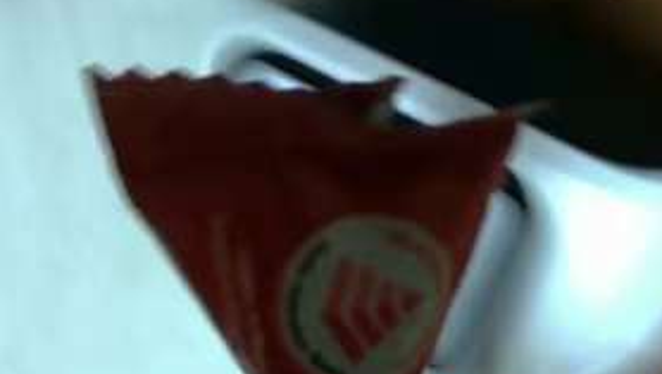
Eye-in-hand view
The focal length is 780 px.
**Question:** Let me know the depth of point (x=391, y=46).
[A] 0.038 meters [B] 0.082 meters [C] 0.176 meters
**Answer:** [C]

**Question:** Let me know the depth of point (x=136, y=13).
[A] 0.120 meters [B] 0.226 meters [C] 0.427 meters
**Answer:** [B]

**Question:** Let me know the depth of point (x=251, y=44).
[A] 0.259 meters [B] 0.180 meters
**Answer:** [B]

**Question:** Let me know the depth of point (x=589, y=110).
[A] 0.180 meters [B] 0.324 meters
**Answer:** [A]

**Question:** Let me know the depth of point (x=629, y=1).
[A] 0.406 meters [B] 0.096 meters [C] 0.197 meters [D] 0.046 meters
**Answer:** [C]

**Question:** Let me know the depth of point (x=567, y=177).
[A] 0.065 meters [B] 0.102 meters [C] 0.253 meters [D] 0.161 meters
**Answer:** [D]

